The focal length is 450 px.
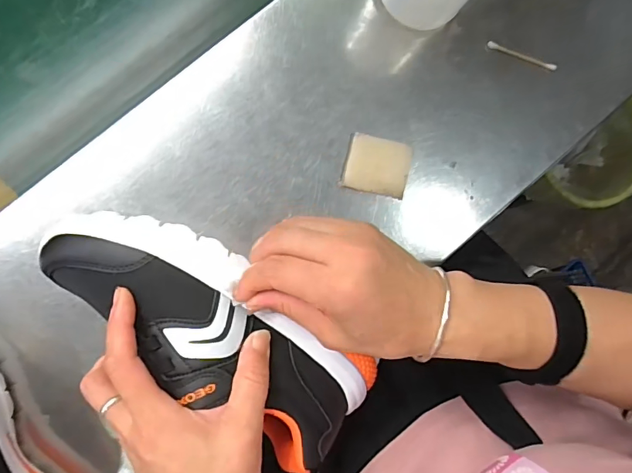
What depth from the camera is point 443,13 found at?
0.375 meters

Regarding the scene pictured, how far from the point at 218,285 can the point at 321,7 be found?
0.251 m

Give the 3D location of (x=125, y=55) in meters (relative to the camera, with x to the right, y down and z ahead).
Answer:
(-0.164, -0.156, 0.387)

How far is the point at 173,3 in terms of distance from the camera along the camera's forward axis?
15.40 inches

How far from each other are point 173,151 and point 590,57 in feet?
1.274

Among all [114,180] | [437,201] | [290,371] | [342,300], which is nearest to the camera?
[342,300]

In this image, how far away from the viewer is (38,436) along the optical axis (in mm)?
377

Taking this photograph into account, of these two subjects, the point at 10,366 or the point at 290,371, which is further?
the point at 10,366

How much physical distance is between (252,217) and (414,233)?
142mm

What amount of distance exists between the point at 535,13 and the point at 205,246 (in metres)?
0.367

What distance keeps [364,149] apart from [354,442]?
0.251 meters

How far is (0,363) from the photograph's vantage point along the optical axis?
1.204ft

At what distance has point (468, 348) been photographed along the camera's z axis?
27.2 centimetres

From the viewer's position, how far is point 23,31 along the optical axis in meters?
0.378

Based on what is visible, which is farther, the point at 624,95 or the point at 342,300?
the point at 624,95

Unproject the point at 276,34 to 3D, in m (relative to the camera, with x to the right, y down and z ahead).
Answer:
(-0.033, -0.169, 0.377)

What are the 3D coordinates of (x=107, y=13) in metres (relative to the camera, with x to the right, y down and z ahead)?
(-0.179, -0.191, 0.386)

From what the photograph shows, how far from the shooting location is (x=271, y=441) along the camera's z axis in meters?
0.329

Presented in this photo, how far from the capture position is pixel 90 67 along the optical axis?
0.385 metres

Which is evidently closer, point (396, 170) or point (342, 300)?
point (342, 300)

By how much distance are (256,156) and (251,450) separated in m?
0.226

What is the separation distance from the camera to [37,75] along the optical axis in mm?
381

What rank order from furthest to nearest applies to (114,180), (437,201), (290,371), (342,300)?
(437,201), (114,180), (290,371), (342,300)
